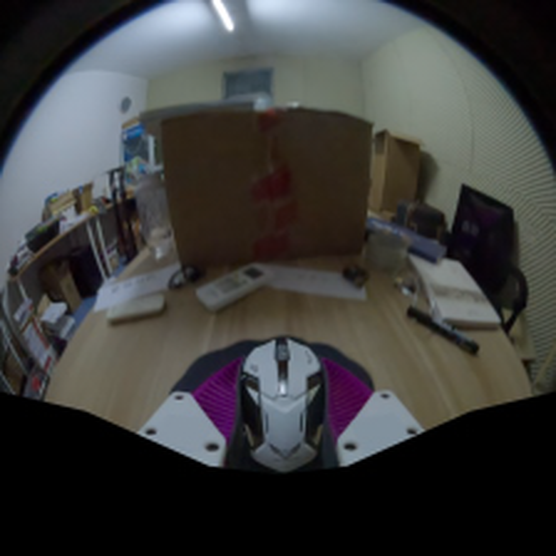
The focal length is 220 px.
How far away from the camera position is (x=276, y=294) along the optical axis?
354 millimetres

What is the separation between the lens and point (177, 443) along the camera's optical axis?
2.72 inches

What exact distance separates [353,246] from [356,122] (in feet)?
0.908

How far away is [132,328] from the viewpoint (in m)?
0.277

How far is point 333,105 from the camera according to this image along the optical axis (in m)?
2.651

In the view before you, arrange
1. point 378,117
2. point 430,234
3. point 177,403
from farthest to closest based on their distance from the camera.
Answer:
1. point 378,117
2. point 430,234
3. point 177,403

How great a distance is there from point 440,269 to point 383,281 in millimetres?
169

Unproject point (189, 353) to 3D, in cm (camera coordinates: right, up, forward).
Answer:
(-11.2, -9.6, 24.7)

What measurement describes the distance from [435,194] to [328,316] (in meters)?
2.051

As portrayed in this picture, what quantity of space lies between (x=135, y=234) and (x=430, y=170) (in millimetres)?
3411

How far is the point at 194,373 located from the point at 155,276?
278 millimetres

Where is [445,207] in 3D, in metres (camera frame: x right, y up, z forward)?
(1.491, 0.625, 1.418)

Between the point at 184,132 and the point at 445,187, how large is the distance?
6.700ft

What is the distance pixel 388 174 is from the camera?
166.7 centimetres

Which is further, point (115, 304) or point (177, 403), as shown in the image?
point (115, 304)

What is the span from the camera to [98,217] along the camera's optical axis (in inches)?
61.13

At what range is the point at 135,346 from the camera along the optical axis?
0.247 m

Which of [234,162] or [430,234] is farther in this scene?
[430,234]

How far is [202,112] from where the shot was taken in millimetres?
276

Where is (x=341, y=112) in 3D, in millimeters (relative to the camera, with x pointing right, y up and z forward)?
(120, 315, 312)

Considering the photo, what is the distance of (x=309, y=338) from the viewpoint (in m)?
0.269

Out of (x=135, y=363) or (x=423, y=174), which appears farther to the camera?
(x=423, y=174)

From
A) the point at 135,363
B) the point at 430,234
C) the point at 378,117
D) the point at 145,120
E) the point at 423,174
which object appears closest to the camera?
the point at 135,363
